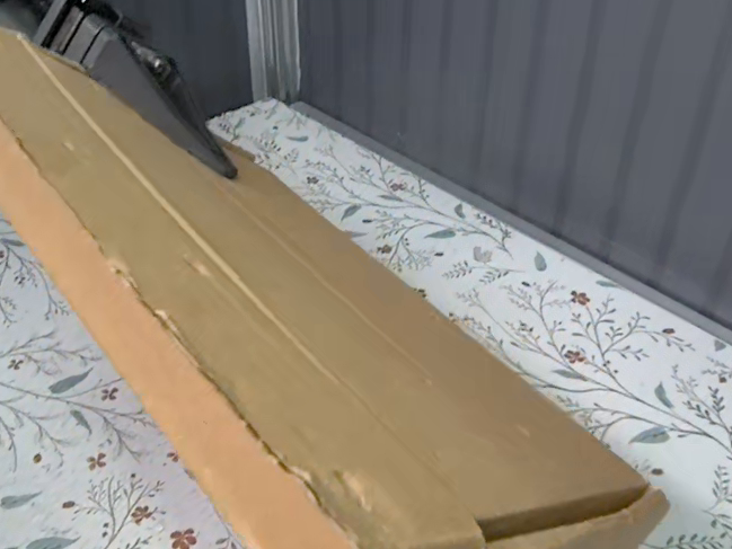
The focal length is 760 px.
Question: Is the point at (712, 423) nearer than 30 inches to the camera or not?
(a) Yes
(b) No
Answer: a

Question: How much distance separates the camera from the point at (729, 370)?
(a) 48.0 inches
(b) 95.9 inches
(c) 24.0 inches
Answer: c

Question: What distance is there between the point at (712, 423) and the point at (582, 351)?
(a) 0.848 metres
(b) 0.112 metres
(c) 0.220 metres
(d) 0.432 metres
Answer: b

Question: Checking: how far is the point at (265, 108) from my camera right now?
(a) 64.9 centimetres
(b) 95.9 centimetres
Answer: b

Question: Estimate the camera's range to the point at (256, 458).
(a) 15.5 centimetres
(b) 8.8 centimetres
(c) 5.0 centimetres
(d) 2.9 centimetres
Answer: a

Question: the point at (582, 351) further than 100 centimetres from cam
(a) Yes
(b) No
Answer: b

